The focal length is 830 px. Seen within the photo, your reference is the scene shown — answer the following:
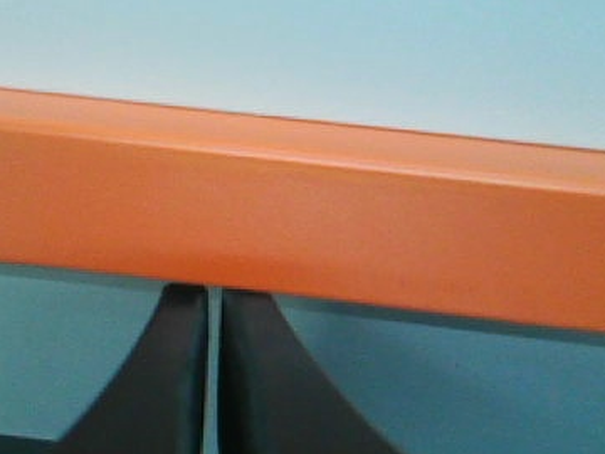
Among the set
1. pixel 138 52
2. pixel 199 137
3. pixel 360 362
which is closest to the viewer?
pixel 199 137

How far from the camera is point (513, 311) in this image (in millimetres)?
116

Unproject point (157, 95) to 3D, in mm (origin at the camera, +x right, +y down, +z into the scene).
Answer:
(-24, -22, 138)

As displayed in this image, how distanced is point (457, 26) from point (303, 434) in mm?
82

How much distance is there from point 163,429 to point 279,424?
11 mm

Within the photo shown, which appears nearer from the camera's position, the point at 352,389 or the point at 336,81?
the point at 336,81

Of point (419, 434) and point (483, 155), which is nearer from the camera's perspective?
point (483, 155)

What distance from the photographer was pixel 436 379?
0.184 m

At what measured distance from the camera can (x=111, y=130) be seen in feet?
0.350

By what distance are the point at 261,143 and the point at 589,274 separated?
0.046 m

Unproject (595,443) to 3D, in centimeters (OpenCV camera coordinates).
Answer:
(6.2, 4.6, 19.3)

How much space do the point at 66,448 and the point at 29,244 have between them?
1.64 inches

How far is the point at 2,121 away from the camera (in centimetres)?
10.6

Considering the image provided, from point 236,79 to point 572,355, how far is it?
0.309ft

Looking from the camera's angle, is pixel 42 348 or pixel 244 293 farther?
pixel 42 348

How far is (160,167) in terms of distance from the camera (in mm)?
107

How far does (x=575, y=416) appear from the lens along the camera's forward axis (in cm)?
19.0

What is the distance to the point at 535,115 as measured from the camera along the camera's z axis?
14.4cm

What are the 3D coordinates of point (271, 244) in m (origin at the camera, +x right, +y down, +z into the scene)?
(-0.004, 0.002, 0.110)

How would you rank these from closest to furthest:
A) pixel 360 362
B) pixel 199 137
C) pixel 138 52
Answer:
1. pixel 199 137
2. pixel 138 52
3. pixel 360 362

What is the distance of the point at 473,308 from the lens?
11.6cm

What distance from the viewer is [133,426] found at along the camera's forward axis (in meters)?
0.080
